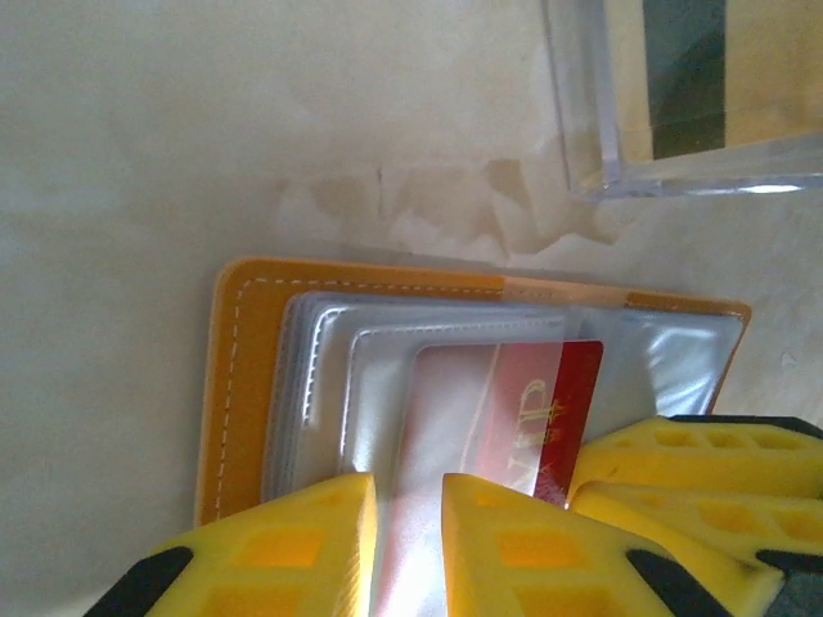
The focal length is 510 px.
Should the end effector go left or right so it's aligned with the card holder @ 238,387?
Left

